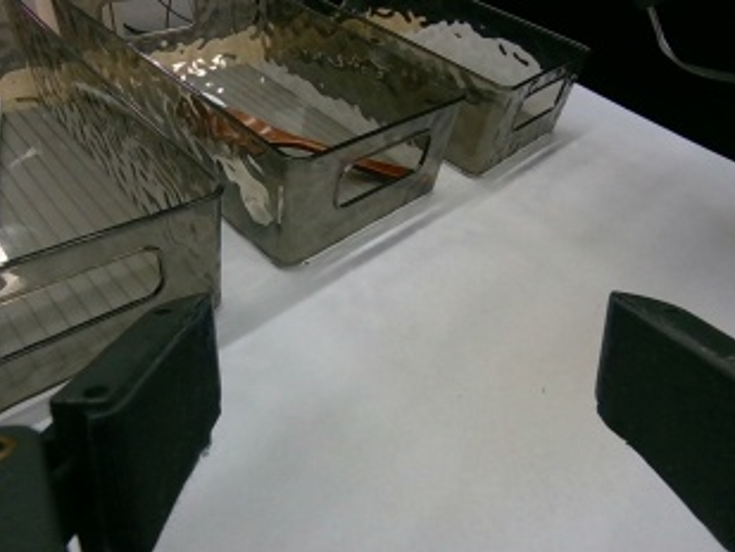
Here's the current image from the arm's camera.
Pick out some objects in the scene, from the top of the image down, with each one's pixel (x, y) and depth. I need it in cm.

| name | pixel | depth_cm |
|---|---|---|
| transparent gray plastic bin | [517, 77] | 49.6 |
| orange-brown utensil | [260, 127] | 39.6 |
| transparent gray plastic bin | [315, 132] | 41.5 |

